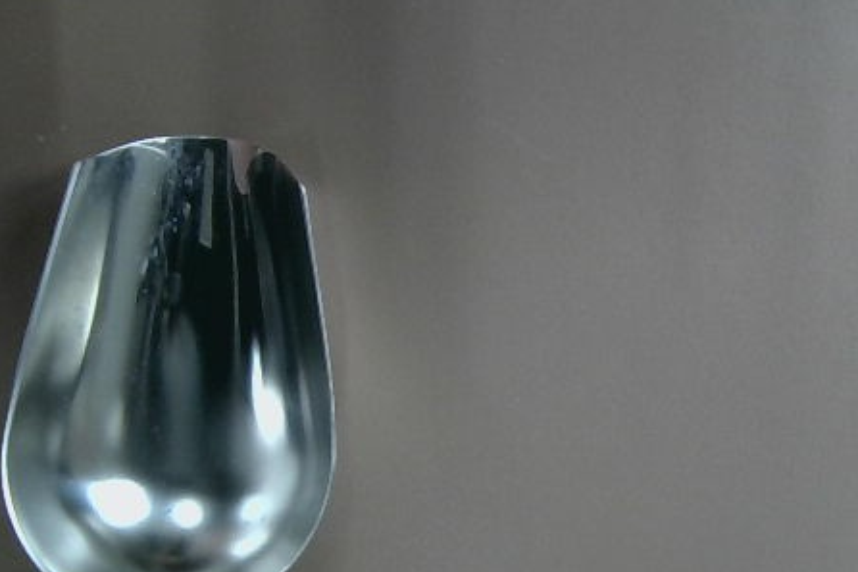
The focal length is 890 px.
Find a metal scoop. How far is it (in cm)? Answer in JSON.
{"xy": [170, 440], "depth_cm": 27.3}
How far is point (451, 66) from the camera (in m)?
0.291
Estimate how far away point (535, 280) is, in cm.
30.6
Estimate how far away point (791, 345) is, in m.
0.317
